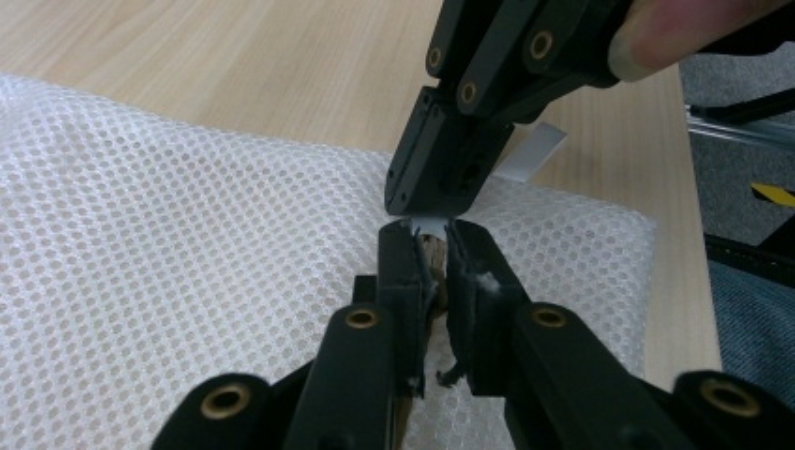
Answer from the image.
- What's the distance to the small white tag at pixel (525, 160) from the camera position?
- about 0.140 metres
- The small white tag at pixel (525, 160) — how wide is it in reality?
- about 0.010 metres
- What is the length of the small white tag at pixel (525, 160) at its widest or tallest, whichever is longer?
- about 0.025 metres
